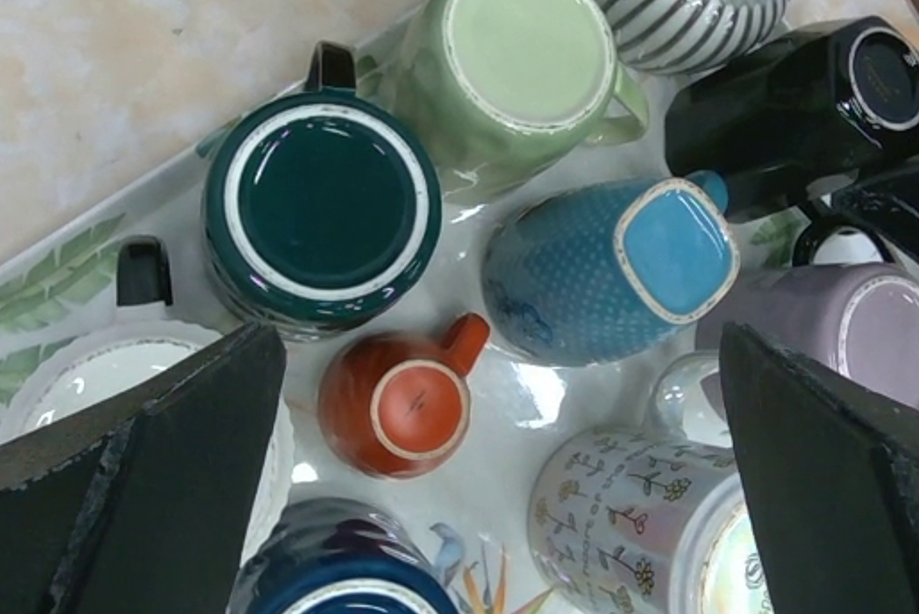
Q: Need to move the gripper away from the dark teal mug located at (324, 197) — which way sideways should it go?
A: Right.
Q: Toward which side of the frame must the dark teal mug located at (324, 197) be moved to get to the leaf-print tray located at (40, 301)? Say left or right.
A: Left.
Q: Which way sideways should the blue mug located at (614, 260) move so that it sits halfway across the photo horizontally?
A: Left.
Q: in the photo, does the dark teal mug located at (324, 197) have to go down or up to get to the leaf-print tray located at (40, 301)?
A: Down.
